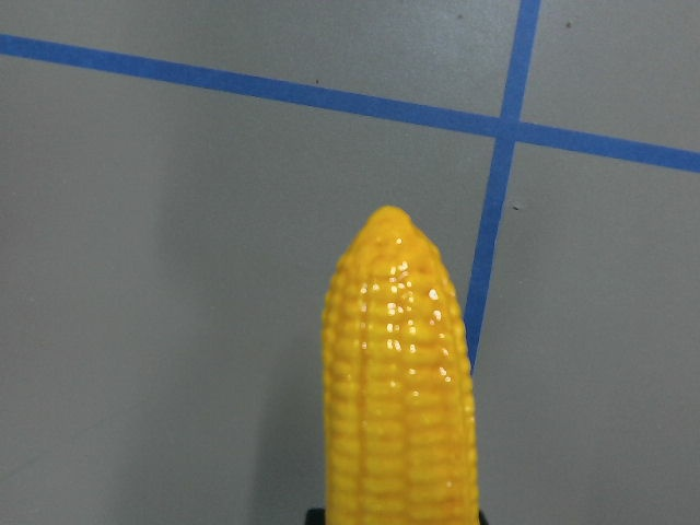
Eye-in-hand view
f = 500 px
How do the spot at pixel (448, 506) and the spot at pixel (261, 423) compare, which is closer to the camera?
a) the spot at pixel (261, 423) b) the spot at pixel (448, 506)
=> b)
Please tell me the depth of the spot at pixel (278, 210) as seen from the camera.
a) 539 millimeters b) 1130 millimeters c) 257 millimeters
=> c)
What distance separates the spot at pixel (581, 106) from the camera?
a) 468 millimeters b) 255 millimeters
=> b)
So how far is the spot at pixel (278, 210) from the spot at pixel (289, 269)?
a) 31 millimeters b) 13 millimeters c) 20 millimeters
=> a)
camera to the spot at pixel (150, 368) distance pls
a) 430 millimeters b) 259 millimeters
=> b)
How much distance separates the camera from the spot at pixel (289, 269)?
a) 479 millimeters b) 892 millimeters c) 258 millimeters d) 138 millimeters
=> c)
